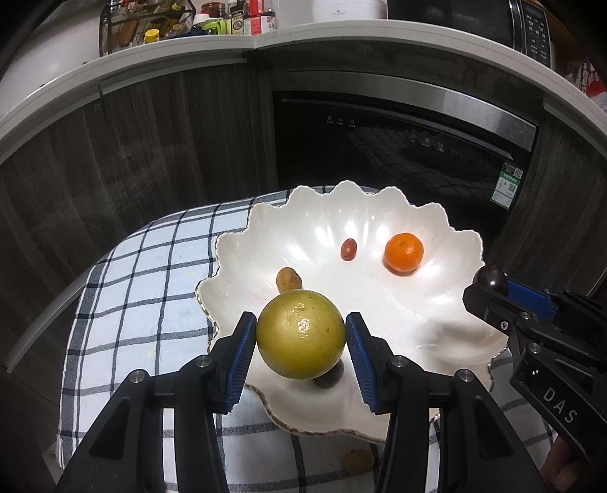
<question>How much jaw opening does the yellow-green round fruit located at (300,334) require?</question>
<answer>45 mm</answer>
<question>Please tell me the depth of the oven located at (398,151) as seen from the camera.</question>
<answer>402 mm</answer>
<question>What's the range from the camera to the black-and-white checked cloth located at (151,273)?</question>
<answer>273 mm</answer>
